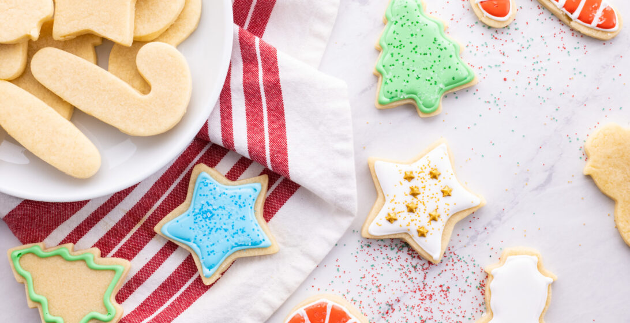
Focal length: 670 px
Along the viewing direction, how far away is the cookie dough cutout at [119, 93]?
That's 378 mm.
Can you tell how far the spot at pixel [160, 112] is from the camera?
It's 381 mm away.
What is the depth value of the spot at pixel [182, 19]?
Around 394 mm.
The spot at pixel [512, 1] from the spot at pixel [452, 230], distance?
Straight line: 160 mm.
